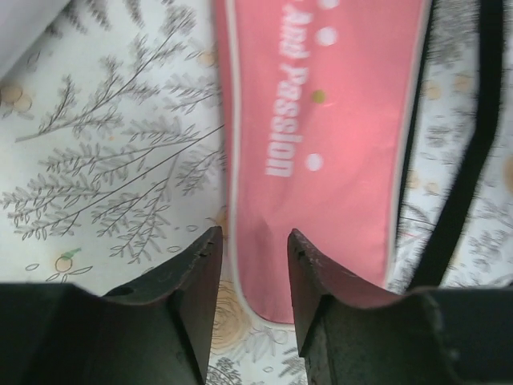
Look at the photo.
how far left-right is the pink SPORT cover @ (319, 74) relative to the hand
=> Right by 0.04 metres.
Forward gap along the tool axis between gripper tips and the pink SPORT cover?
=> 0.10 metres.
